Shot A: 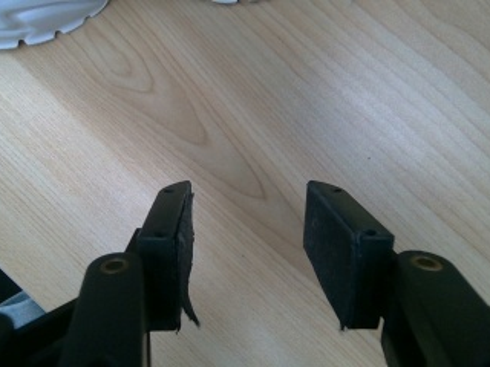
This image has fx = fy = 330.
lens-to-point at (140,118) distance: 6.4 inches
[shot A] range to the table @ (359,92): 6.6 inches
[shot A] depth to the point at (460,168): 6.8 inches
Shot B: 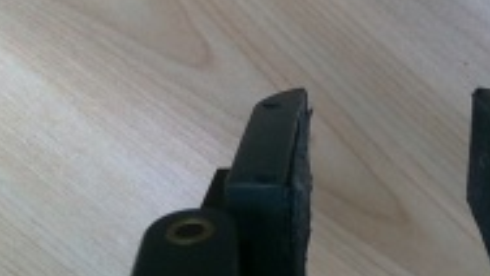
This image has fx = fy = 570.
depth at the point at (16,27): 7.3 inches
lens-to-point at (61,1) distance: 7.2 inches
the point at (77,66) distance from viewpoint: 7.3 inches
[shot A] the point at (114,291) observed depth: 2.4 inches
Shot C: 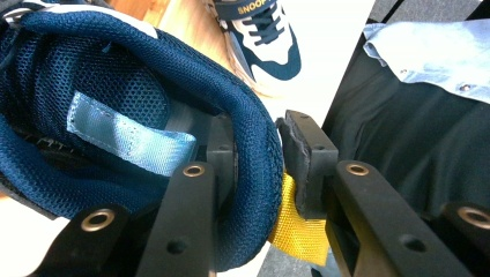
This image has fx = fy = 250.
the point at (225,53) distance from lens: 14.5 inches
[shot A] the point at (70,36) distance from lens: 6.2 inches
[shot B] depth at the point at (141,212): 7.3 inches
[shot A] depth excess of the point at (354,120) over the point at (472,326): 4.5 inches
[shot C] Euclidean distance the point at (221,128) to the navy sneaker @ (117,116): 2.5 inches
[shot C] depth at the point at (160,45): 3.9 inches
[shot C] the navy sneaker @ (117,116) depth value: 5.0 inches
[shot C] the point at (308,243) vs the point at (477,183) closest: the point at (308,243)
